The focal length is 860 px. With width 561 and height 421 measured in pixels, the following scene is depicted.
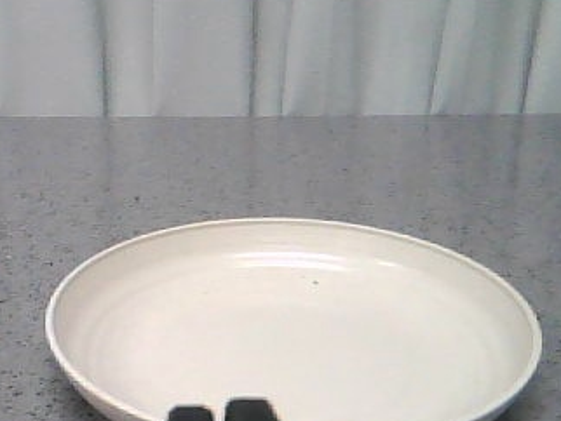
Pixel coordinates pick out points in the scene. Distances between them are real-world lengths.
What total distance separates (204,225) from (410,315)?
0.371ft

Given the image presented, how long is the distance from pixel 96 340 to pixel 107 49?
0.445 meters

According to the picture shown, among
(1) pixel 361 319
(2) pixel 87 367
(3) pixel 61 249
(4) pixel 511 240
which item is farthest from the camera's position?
(4) pixel 511 240

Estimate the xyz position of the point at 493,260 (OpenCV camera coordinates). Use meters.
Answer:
(0.114, 0.027, 0.476)

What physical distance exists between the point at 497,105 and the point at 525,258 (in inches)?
13.53

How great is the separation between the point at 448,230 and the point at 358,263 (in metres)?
0.110

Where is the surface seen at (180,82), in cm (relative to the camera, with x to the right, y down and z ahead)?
(-8.8, -11.1, 75.2)

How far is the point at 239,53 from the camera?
0.750 m

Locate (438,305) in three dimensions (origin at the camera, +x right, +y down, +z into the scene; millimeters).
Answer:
(70, 43, 391)

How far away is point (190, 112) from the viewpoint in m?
0.762

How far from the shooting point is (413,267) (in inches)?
16.34

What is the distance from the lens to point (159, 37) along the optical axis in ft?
2.401

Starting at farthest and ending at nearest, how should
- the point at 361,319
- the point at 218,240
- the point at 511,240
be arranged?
the point at 511,240, the point at 218,240, the point at 361,319

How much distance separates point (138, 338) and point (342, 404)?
0.309ft

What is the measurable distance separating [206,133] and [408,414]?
0.424 meters

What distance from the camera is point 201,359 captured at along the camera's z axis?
0.353 meters

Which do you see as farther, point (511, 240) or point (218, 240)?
point (511, 240)

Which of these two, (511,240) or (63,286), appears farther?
(511,240)

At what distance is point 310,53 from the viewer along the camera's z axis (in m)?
0.749

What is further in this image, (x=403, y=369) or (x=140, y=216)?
(x=140, y=216)

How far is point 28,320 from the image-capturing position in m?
0.391

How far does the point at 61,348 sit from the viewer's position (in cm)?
31.9

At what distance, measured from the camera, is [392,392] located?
33.6cm
